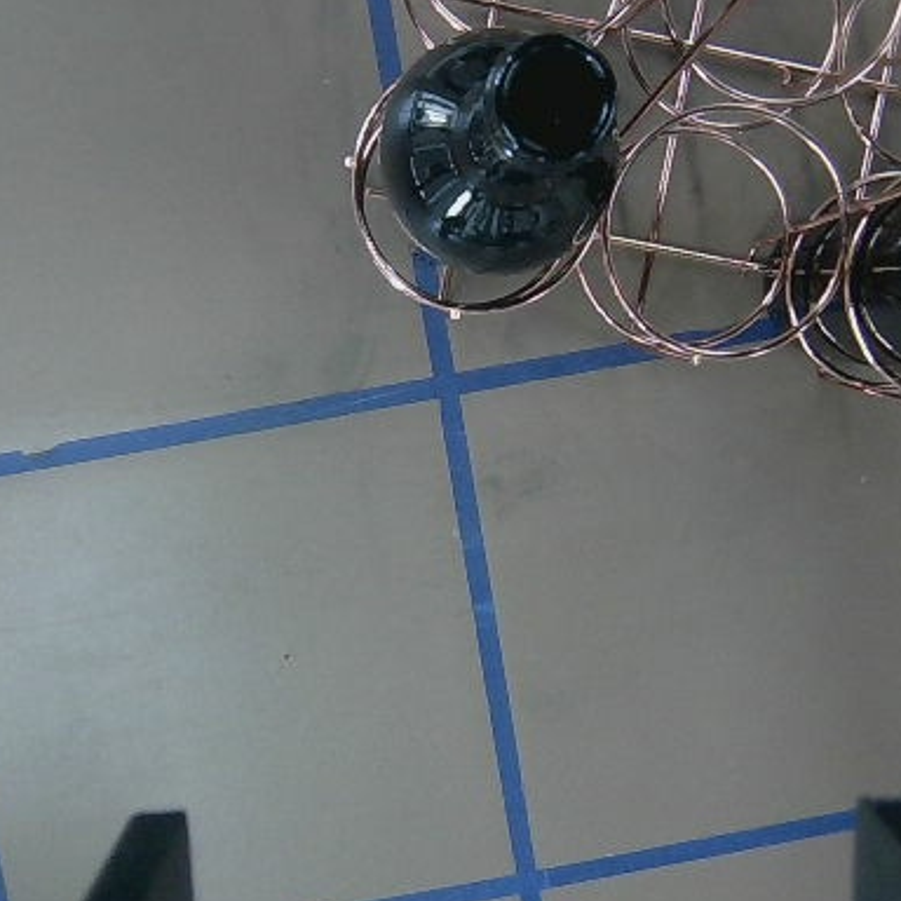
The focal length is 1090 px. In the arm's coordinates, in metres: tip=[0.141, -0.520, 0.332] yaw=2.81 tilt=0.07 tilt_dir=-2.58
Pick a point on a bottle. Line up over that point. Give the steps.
Bottle: pixel (500, 127)
Spot straight below the gripper: (430, 516)
Error right in the picture ≈ 0.009 m
Error up in the picture ≈ 0.116 m
Picture right, in the arm's axes = (cos(yaw), sin(yaw)) = (cos(2.81), sin(2.81)) = (-0.946, 0.326)
Picture up, in the arm's axes = (-sin(yaw), cos(yaw)) = (-0.326, -0.946)
Move = error right * picture right + error up * picture up = 0.009 * (-0.946, 0.326) + 0.116 * (-0.326, -0.946) = (-0.046, -0.107) m
Target = tip + move = (0.141, -0.520) + (-0.046, -0.107) = (0.095, -0.627) m
Length of the move = sqrt((-0.046)^2 + (-0.107)^2) = 0.116 m
Lined up before moving (within 0.02 m)? 0.116 >= 0.02, so no
